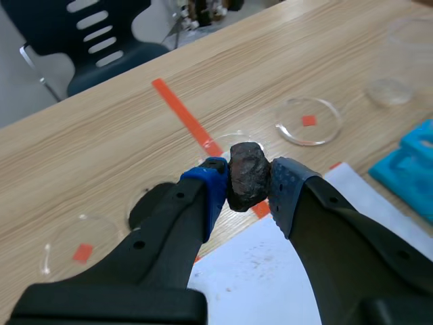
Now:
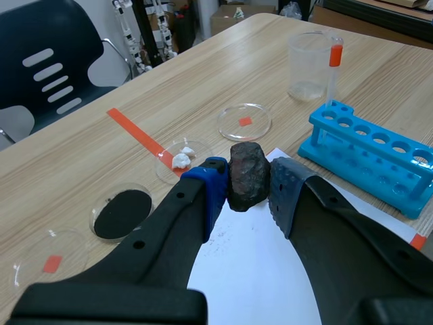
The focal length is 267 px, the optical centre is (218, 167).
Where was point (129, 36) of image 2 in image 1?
out of view
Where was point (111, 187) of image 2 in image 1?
[150, 176]
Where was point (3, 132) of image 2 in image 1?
[43, 80]
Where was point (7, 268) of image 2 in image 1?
[39, 247]
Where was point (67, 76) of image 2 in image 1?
[111, 26]
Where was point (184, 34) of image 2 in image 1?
out of view
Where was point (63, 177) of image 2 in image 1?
[101, 153]
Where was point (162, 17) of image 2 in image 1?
out of view
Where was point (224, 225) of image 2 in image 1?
[273, 247]
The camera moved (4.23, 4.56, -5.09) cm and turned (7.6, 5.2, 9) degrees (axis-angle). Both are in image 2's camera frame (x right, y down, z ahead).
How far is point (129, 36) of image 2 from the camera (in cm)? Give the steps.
Match in image 1: out of view, so can't triangulate
Depth ≈ 177.8 cm
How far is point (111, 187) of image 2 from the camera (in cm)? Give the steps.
Match in image 1: (150, 176)
Lens distortion: small
Without the rotation = (150, 176) rotated by (-7.6, -5.2, -9) degrees = (127, 226)
Parallax in y = 226 − 187 = 39 px
Pixels from centre = 226 − 167 = 59 px
Depth = (focal length × move down − pixels from centre × move ahead) / parallax = (267 × 4.56 − 59 × (-5.09)) / 39 = (1217.52 − (-300.31)) / 39 = 1517.83 / 39 = 38.9 cm
